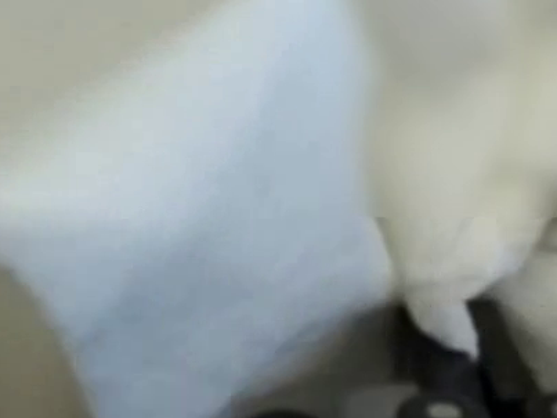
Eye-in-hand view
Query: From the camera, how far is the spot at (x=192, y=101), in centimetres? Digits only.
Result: 14.0
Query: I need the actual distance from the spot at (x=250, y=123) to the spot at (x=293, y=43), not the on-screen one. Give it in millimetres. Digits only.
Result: 13
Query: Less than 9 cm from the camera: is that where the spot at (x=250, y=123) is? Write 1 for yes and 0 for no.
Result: 0
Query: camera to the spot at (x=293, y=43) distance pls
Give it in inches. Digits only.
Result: 5.8
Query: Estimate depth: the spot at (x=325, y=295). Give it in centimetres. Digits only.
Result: 15.5
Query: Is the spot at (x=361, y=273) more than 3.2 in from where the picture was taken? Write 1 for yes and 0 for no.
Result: 1
